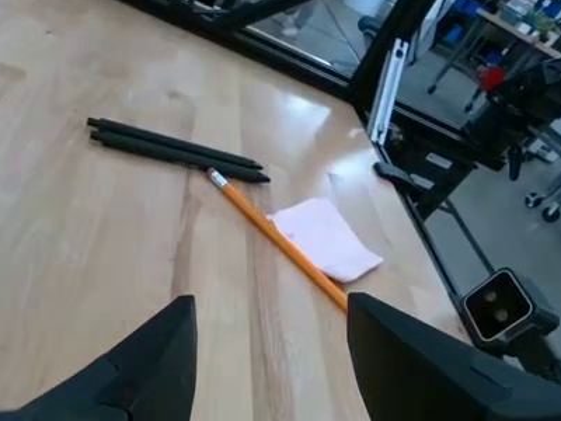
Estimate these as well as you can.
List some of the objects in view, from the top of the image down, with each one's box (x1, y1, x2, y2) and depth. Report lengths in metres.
green potted plant: [529, 13, 557, 44]; 3.722 m
black pen: [87, 118, 264, 170]; 0.325 m
black pen: [90, 131, 271, 184]; 0.320 m
orange pencil: [208, 168, 348, 313]; 0.333 m
pink sticky note: [271, 198, 383, 282]; 0.352 m

